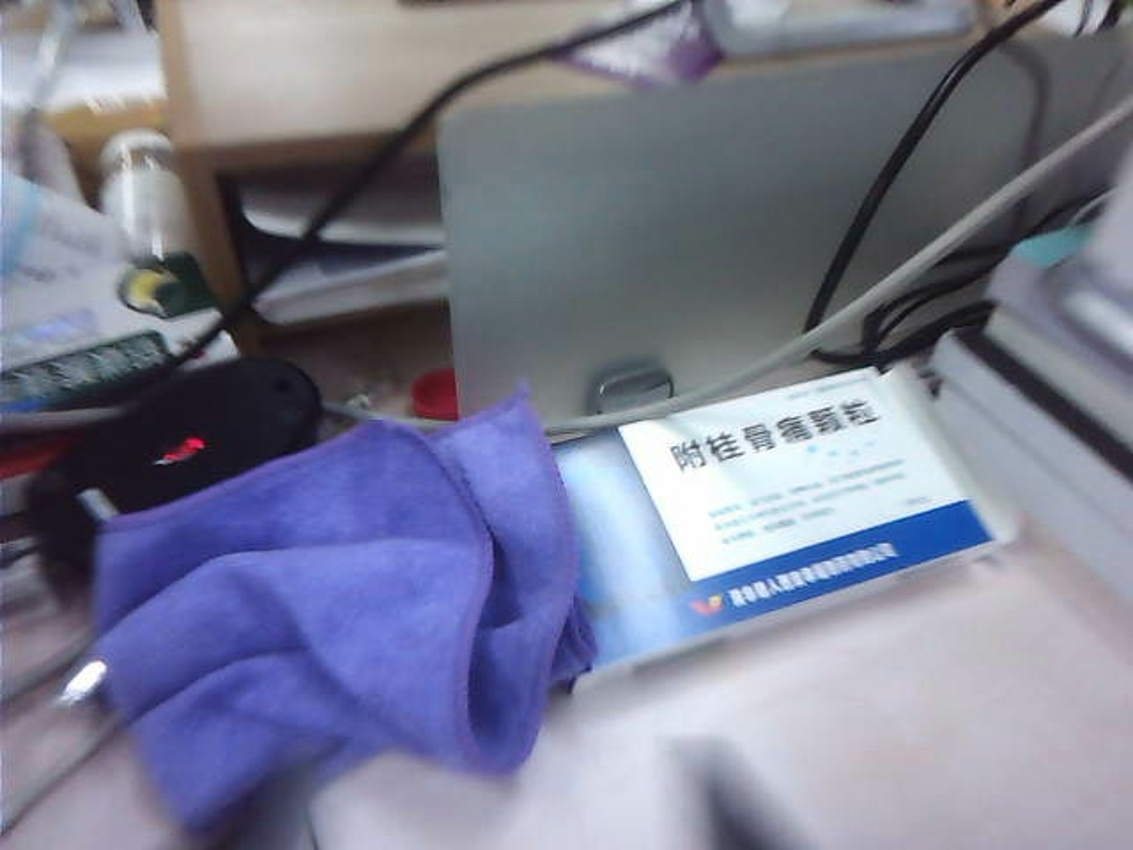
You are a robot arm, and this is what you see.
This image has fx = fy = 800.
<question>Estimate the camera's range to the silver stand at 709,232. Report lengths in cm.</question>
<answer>~35.8 centimeters</answer>
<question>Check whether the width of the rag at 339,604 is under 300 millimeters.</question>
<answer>yes</answer>
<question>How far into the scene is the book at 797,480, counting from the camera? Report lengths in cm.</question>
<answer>~33.8 centimeters</answer>
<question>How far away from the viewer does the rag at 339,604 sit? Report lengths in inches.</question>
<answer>~10.5 inches</answer>
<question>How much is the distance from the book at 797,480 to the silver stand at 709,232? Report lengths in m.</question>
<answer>~0.116 meters</answer>
